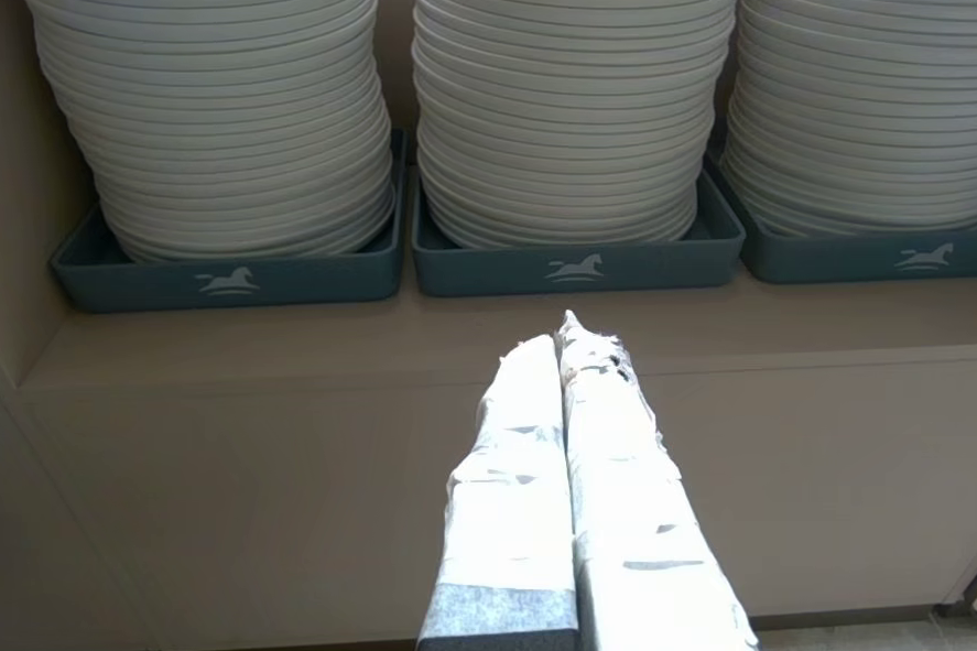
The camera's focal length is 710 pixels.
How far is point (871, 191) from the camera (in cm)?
52.3
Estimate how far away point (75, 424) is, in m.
0.494
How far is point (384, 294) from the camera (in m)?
0.540
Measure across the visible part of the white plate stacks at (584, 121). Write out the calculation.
Physical span: about 22.0 cm
Edges: (419, 121), (713, 121)
Apparent span = 713 - 419 = 294 px
